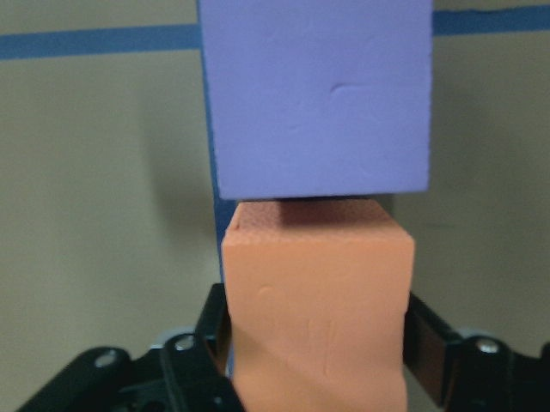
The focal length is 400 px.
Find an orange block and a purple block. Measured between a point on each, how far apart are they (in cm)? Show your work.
Orange block: pixel (320, 269), depth ≈ 12.6 cm
Purple block: pixel (320, 83), depth ≈ 10.6 cm
Difference in the image plane ≈ 5.3 cm
Depth difference = 12.6 − 10.6 = 2.0 cm
Distance = √(difference in the image plane² + depth difference²) = √(5.3² + 2.0²) = 5.7 cm
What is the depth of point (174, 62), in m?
0.167
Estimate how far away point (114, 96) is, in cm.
17.0
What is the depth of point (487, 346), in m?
0.104
